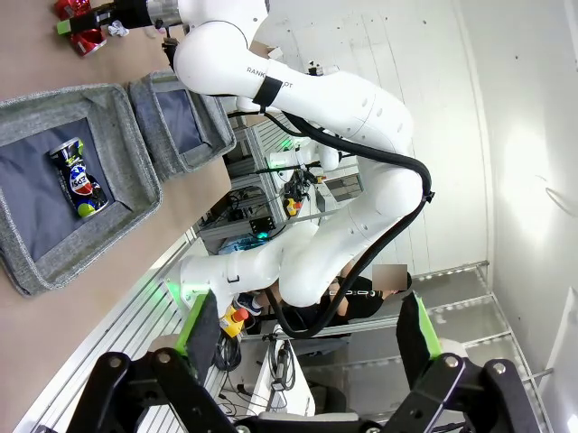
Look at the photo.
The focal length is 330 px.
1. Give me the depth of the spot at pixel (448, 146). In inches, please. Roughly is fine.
About 120 in
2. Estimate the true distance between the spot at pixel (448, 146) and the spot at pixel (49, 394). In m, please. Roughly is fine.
About 3.50 m
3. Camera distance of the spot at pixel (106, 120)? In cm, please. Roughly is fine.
About 47 cm
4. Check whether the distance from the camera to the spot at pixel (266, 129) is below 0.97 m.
No
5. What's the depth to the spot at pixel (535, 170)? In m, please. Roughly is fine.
About 2.01 m
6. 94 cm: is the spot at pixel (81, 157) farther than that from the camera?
No
